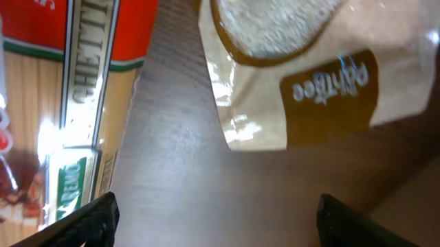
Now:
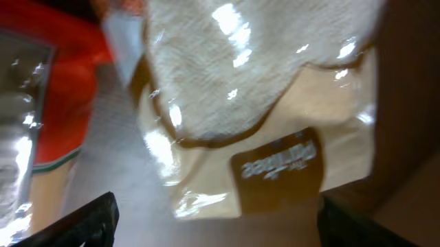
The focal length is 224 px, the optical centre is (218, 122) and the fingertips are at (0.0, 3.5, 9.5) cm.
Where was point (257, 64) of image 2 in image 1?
out of view
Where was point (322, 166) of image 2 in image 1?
[376, 93]
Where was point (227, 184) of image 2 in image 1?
[277, 108]
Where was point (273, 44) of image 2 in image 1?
out of view
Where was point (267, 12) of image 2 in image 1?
out of view
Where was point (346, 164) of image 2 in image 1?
[403, 93]
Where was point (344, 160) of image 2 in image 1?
[400, 88]
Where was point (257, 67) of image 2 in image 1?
out of view
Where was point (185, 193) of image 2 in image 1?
[235, 117]
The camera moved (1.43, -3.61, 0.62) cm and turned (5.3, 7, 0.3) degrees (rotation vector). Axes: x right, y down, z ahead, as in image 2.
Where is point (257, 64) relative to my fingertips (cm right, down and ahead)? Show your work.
Match in image 1: out of view, so can't triangulate
Estimated depth ~ 11.4 cm
Right of the camera = (x - centre x) * depth / focal length = (257 - 218) * 11.4 / 224 = 2.0 cm
Down from the camera = (y - centre y) * depth / focal length = (64 - 122) * 11.4 / 224 = -3.0 cm
Offset = (right, down, depth) - fingertips = (2.0, -3.0, 11.4) - (0.0, 3.5, 9.5) = (2.0, -6.5, 1.9) cm
Is that point where the fingertips would close? no
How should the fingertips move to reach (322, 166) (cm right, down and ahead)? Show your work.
Match in image 1: (376, 93)
Lens distortion: small
With the camera's turn undone = (376, 93) rotated by (-5.3, -7, -0.3) degrees = (337, 115)
Parallax in y = 115 - 166 = -51 px
Pixels from centre = 115 - 122 = -7 px
Depth = (focal length * move down - pixels from centre * move ahead) / parallax = (224 * (-3.61) - (-7) * 0.62) / (-51) = (-808.64 - (-4.34)) / (-51) = -804.3 / (-51) = 15.8 cm
Right of the camera = (x - centre x) * depth / focal length = (322 - 218) * 15.8 / 224 = 7.3 cm
Down from the camera = (y - centre y) * depth / focal length = (166 - 122) * 15.8 / 224 = 3.1 cm
Offset = (right, down, depth) - fingertips = (7.3, 3.1, 15.8) - (0.0, 3.5, 9.5) = (7.3, -0.4, 6.3) cm
Is that point where the fingertips would close? no
